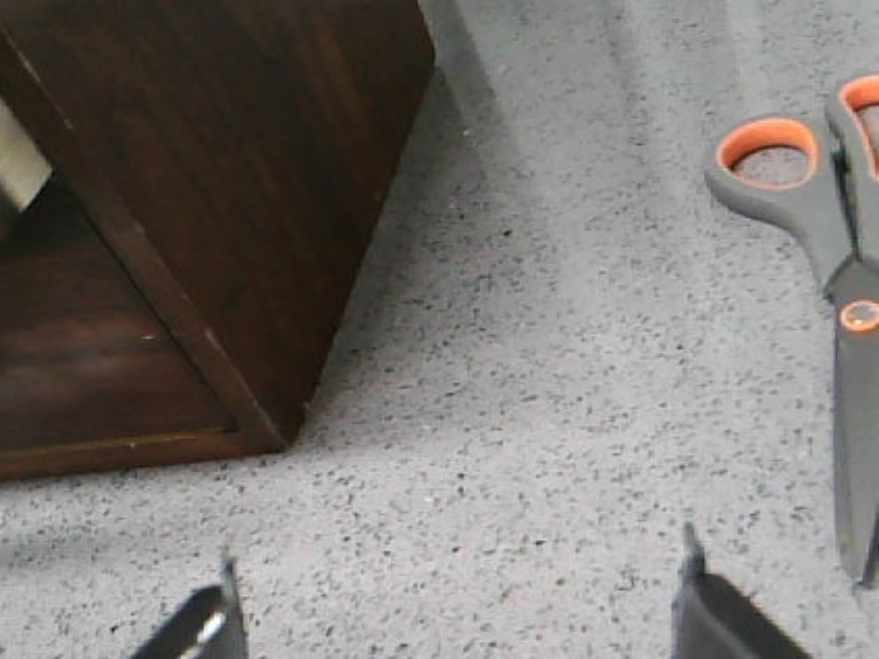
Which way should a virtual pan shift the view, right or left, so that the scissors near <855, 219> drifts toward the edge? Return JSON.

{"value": "left"}

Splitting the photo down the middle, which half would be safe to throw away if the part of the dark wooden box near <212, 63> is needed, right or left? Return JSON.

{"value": "right"}

